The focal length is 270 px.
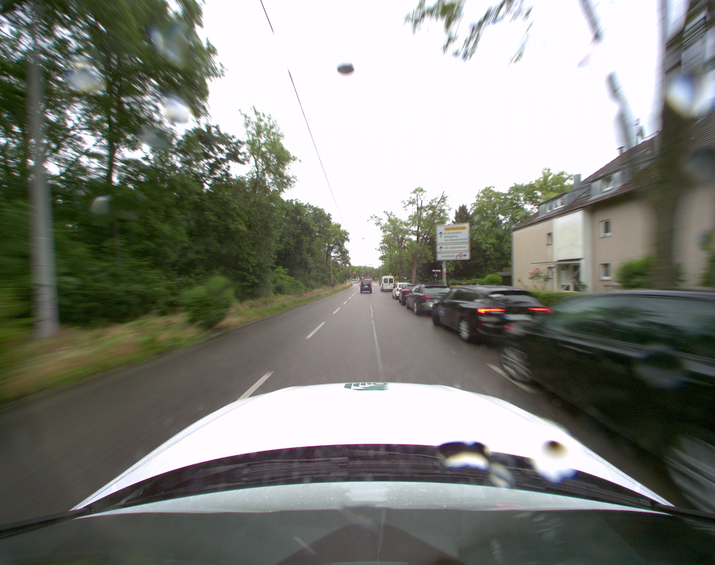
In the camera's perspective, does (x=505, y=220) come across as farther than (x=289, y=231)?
No

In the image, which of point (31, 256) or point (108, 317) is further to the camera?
point (108, 317)

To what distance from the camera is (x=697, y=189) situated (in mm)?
11821

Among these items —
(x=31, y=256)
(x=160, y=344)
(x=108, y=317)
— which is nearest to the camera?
(x=160, y=344)

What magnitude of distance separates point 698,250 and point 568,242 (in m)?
7.20

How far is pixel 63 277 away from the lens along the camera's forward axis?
8.88 metres

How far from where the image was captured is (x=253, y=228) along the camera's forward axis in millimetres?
23354

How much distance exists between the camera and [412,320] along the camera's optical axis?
10.4m

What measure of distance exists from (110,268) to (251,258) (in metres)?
11.2

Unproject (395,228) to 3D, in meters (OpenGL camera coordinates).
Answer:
(3.89, 6.16, -31.87)

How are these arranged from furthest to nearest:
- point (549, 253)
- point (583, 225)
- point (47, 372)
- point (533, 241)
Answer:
point (533, 241) → point (549, 253) → point (583, 225) → point (47, 372)

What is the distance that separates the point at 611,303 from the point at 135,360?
7.96 metres

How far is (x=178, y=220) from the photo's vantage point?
1593cm

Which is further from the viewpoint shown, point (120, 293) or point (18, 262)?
point (120, 293)

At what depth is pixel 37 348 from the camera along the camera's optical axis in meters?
3.83

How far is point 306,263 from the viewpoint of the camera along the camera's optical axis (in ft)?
150

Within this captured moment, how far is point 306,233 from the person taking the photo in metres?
43.0

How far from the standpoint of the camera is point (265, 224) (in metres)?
25.1

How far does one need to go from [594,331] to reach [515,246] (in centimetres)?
2680

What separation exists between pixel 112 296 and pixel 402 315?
12.8 meters

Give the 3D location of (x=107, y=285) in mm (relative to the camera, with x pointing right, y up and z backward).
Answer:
(-10456, -171, -10950)

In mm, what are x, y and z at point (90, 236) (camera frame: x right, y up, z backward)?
(-13894, 2263, -13637)

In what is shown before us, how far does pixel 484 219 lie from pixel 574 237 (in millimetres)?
18814
